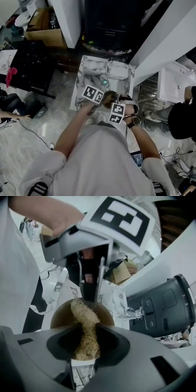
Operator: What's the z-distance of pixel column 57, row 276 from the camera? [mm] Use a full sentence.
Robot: The camera's distance to pixel column 57, row 276 comes out to 1003 millimetres.
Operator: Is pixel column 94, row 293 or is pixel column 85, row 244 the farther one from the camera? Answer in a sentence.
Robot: Seen from the camera, of pixel column 94, row 293 and pixel column 85, row 244 the further one is pixel column 94, row 293.
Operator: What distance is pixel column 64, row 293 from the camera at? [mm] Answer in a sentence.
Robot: From the lens, pixel column 64, row 293 is about 352 millimetres away.
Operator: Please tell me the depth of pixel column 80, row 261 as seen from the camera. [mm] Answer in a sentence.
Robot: Measured from the camera, pixel column 80, row 261 is 69 millimetres away.
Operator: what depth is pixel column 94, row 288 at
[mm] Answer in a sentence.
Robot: Along the camera's viewing axis, pixel column 94, row 288 is 80 millimetres out.
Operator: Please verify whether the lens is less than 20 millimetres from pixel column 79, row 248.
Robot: no
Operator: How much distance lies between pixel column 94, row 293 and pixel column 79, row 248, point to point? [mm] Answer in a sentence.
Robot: A string stretched from pixel column 94, row 293 to pixel column 79, row 248 would measure 59 millimetres.
